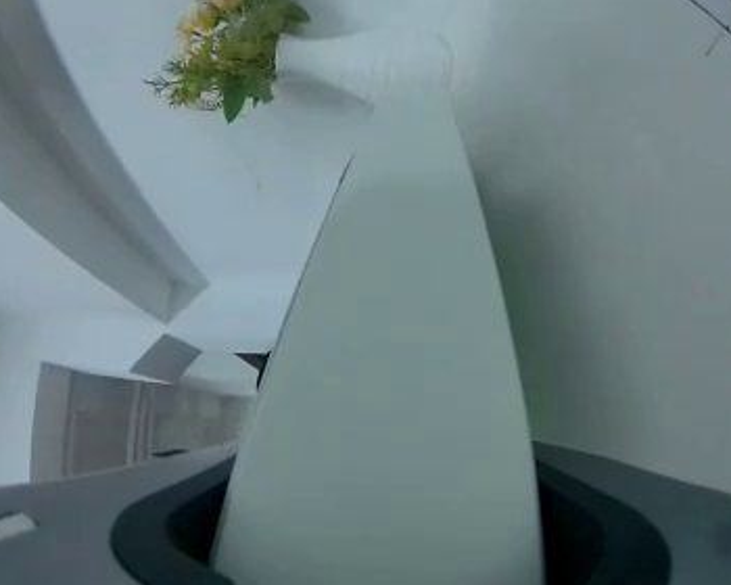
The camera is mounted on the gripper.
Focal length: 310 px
point-to-point distance point (195, 24)–point (665, 341) (cm) = 45.3
point (489, 97) camera depth (cm) = 23.7
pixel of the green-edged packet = Green-edged packet not visible
the flowers distance from viewpoint (cm) = 26.2
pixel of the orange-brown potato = No orange-brown potato in this image
